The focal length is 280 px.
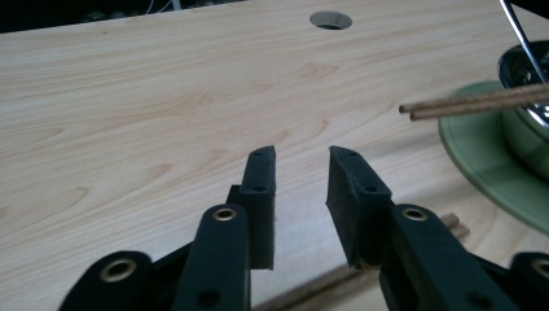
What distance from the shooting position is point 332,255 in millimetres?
147

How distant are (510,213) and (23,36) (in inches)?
17.32

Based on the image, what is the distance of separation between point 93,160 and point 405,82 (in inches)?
10.06

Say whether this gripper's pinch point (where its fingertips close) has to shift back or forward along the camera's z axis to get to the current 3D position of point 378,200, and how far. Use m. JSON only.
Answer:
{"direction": "back", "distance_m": 0.039}

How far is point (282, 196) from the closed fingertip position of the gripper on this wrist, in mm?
61

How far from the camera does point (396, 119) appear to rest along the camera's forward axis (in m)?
0.217

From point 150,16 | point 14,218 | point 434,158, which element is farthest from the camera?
point 150,16

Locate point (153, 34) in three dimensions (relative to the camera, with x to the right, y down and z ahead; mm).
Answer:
(-127, -128, 295)

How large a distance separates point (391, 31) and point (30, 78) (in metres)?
0.357

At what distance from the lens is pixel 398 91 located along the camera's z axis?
0.241 m

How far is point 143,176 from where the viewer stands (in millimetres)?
178

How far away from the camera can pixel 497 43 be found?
11.75 inches

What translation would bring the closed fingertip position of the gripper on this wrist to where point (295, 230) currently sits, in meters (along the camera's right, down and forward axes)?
(0.002, 0.035, 0.044)

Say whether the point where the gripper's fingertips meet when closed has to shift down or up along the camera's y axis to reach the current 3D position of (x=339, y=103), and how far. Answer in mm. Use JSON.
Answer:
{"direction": "up", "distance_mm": 49}

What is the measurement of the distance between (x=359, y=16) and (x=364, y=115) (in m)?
0.183

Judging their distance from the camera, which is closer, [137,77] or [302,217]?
[302,217]

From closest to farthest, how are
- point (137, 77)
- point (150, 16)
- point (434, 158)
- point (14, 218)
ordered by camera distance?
point (14, 218) → point (434, 158) → point (137, 77) → point (150, 16)

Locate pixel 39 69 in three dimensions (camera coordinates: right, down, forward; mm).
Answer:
(-210, -77, 249)

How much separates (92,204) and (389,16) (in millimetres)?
360

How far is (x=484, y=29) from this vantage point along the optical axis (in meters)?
0.320

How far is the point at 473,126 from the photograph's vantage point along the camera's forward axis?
0.207 m

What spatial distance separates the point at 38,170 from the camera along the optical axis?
7.05 inches

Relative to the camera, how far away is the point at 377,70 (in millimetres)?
260

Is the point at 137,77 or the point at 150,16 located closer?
the point at 137,77

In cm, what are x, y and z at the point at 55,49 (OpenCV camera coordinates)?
(-21.2, -10.2, 27.0)

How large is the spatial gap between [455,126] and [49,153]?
11.33 inches

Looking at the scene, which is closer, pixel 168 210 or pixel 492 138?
pixel 168 210
